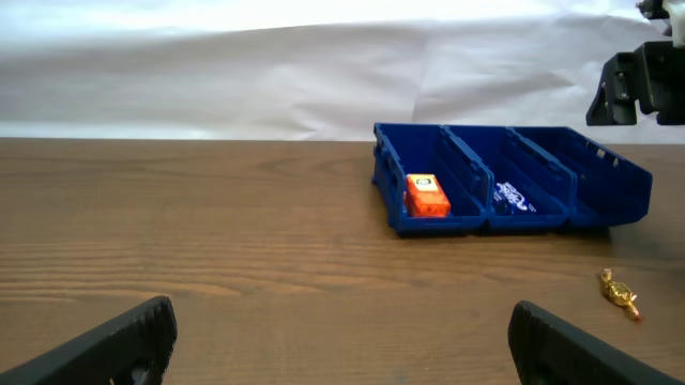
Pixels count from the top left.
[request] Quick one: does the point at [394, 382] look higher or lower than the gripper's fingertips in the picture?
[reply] lower
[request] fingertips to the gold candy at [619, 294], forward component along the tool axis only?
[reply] approx. 19.7 cm
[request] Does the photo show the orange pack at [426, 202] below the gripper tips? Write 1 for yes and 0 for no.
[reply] 0
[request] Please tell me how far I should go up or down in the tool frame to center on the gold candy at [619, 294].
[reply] 15.9 cm down
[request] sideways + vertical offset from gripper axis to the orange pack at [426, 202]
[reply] 8.5 cm right, 10.9 cm down
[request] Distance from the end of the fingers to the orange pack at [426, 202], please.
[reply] approx. 31.1 cm
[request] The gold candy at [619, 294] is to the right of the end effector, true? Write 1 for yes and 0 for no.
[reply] 1
